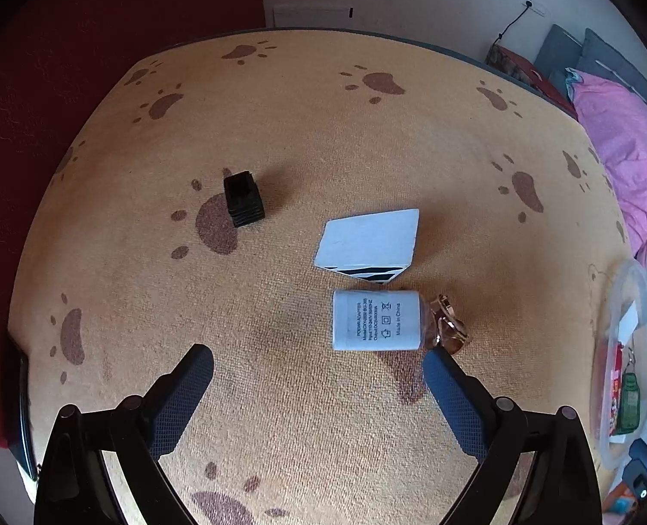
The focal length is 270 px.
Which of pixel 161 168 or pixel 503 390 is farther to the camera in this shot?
pixel 161 168

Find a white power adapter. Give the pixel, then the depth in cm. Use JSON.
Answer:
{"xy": [376, 326], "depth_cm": 12.1}

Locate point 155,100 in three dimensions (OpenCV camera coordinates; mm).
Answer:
(-182, -181, 207)

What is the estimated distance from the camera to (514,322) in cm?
14.3

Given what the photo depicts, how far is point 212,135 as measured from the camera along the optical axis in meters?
0.18

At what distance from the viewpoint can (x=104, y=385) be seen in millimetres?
120

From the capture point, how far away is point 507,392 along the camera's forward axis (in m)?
0.13

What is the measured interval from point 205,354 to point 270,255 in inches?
2.77

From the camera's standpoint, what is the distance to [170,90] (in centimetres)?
21.2

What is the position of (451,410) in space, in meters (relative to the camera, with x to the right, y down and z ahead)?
(0.046, 0.052, 0.076)

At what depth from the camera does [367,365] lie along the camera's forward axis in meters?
0.14

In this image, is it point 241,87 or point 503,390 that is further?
point 241,87

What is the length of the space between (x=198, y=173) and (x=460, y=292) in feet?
0.64

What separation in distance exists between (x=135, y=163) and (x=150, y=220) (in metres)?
0.07

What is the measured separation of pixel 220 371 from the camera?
0.13m

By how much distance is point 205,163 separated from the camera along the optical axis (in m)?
0.17

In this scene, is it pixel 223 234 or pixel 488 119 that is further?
pixel 488 119

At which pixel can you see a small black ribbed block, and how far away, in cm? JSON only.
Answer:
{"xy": [244, 198], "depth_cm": 13.9}

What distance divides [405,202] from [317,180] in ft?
0.20
